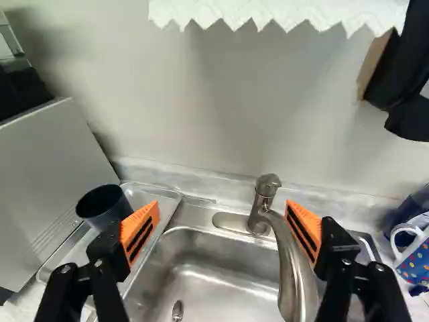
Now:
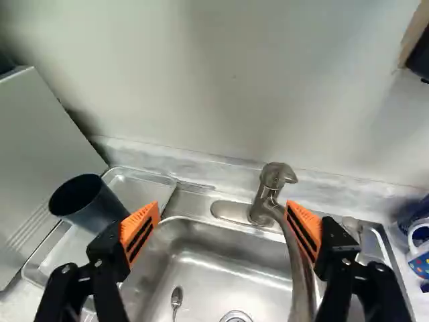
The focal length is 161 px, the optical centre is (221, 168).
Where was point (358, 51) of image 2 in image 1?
[323, 90]
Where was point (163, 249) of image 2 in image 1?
[166, 261]
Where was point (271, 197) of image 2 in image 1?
[265, 205]
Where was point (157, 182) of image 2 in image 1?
[164, 196]
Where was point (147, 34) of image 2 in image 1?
[167, 78]
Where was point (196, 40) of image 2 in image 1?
[204, 83]
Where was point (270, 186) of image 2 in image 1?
[264, 194]
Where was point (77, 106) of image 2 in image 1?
[103, 130]
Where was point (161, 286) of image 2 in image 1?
[162, 299]
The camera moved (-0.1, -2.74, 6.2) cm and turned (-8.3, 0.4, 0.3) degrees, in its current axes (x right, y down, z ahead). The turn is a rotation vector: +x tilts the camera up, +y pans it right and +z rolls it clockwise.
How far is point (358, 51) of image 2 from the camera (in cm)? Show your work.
Same point in image 1: (323, 90)
Lens distortion: too large to triangulate
Estimated depth ≈ 21.9 cm
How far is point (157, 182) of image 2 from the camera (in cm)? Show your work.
Same point in image 1: (164, 196)
Lens distortion: small
Corrected for the turn = (164, 196) rotated by (8.3, -0.4, -0.3) degrees = (164, 173)
Parallax in y = 173 - 182 = -9 px, too small to triangulate
Estimated depth ≈ 49.8 cm
